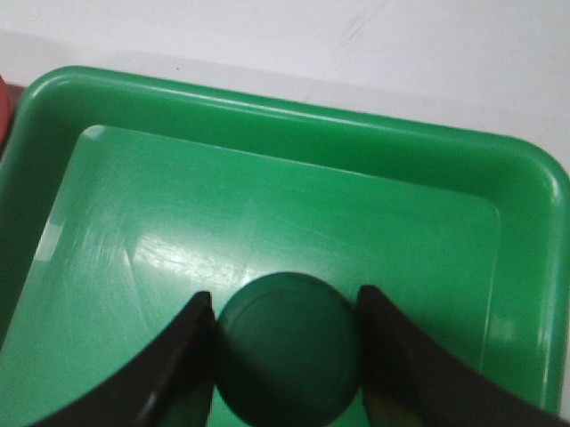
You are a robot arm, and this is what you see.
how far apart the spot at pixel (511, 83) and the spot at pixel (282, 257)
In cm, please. 14.2 centimeters
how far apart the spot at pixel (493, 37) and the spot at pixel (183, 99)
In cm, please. 15.9 centimeters
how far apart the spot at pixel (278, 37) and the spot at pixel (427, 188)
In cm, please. 11.3 centimeters
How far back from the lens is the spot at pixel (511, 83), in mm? 217 millimeters
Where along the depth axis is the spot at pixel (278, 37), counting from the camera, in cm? 23.7 centimeters
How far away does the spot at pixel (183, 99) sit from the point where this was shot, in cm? 20.6 centimeters
